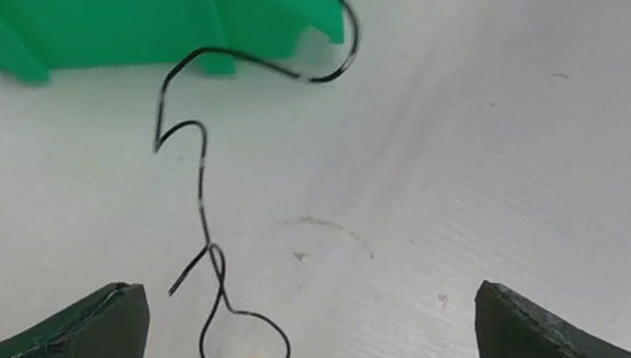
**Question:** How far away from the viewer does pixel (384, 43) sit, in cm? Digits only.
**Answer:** 30.8

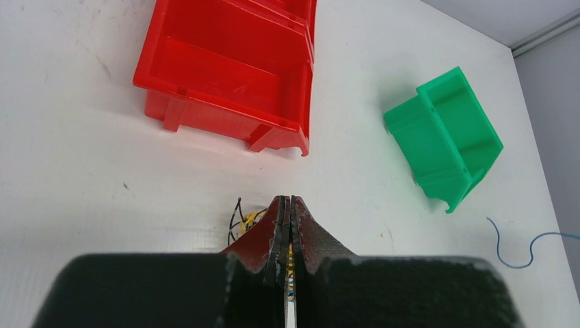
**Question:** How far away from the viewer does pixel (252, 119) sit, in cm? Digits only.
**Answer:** 26.1

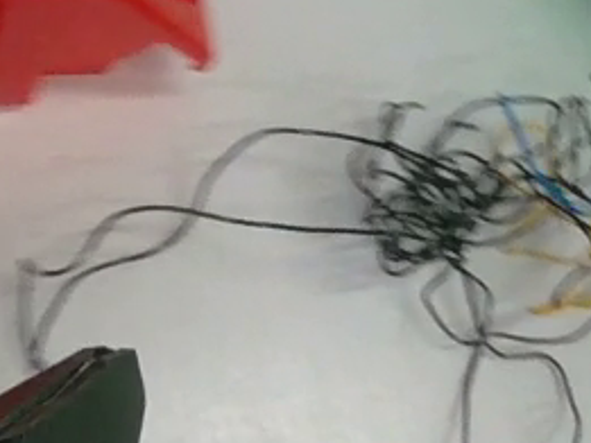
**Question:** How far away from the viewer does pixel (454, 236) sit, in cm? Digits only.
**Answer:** 33.8

